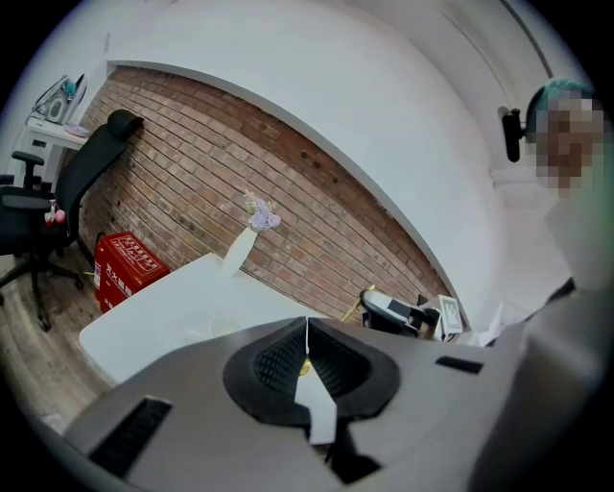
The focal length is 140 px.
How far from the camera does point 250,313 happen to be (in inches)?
17.94

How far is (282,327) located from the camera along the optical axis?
8.7 cm

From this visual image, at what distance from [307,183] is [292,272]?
0.45m

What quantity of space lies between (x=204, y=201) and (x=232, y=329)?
57.5 cm

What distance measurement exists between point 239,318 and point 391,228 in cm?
88.7

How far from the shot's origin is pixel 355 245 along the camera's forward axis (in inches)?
30.30

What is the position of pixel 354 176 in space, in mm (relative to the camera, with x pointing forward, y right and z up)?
(646, 228, 341)

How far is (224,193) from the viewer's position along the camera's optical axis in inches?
23.56

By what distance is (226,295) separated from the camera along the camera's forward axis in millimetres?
452

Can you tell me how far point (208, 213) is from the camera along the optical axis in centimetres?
60.0

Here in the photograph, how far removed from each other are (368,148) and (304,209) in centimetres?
40.8

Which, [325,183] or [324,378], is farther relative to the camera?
[325,183]

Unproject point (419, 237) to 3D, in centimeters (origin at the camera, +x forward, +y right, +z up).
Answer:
(71.2, 64.3, 5.0)

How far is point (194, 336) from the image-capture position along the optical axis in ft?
0.81

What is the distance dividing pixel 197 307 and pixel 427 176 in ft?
3.80

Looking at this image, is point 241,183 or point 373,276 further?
point 373,276

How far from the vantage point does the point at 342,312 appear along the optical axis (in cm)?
83.6

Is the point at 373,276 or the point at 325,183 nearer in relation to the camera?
the point at 325,183

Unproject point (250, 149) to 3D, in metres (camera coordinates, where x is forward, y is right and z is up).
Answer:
(0.585, -0.267, 0.459)

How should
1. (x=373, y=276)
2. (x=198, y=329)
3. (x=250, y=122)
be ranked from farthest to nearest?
(x=373, y=276) > (x=250, y=122) > (x=198, y=329)

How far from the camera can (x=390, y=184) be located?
59.6 cm

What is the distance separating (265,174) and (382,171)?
53.9 cm

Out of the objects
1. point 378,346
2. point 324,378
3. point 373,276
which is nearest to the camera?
point 378,346
